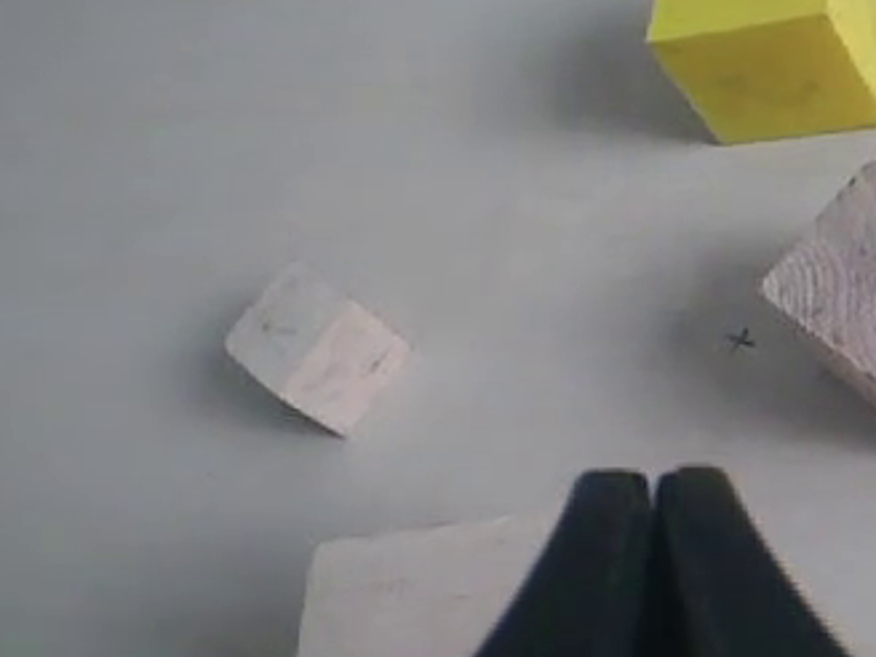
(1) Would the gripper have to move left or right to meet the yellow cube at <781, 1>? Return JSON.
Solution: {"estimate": "right"}
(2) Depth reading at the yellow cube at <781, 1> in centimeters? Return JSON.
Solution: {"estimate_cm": 38.5}
